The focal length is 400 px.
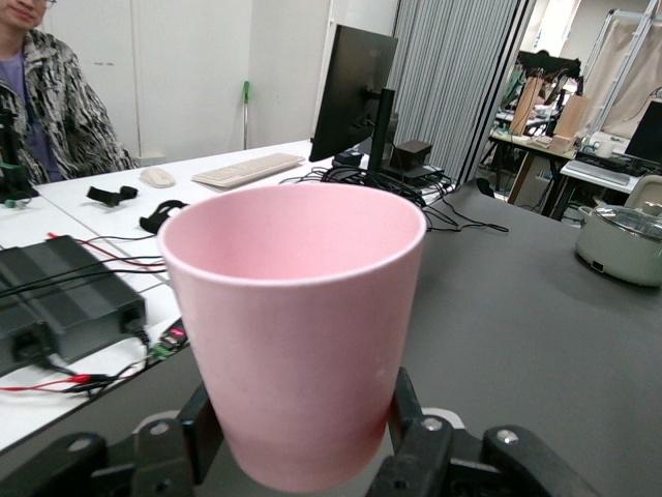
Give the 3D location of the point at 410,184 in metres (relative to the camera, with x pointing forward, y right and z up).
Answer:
(1.367, 0.258, 0.232)

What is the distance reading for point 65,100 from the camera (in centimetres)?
129.1

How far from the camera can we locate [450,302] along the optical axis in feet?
2.664

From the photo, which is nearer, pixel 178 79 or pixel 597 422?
pixel 597 422

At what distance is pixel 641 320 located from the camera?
2.898ft

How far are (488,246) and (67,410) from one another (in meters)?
0.983

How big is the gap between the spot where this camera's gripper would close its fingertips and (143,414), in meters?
0.409

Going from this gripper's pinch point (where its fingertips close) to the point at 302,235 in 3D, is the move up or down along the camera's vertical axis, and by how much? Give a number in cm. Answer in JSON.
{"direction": "up", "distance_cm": 6.8}

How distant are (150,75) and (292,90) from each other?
82.0 centimetres

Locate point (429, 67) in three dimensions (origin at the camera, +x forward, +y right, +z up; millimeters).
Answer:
(2336, 559, 1084)

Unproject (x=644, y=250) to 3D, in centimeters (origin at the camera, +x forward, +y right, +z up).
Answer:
(97.5, 76.3, 0.7)

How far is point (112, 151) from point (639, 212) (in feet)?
5.233

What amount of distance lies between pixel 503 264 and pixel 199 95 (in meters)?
2.109

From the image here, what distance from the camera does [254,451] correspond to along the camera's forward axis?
0.116m

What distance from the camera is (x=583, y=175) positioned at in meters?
2.194

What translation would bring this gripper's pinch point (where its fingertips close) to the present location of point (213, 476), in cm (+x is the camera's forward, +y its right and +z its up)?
(26.8, -12.1, -18.1)

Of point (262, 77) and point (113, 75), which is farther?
point (262, 77)

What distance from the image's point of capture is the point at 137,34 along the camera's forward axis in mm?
1987

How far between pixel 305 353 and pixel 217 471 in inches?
16.85

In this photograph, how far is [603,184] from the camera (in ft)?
6.949

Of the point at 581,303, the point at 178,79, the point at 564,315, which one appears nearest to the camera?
the point at 564,315

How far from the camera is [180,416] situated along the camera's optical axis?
122mm

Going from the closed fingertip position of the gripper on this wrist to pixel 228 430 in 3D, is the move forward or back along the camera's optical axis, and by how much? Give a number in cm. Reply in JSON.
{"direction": "back", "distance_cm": 4.5}

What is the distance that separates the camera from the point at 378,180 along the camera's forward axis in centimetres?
123.8

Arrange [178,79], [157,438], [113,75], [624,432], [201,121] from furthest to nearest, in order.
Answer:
[201,121] > [178,79] > [113,75] > [624,432] > [157,438]

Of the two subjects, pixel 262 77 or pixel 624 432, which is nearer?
pixel 624 432

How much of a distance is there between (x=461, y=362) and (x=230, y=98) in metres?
2.440
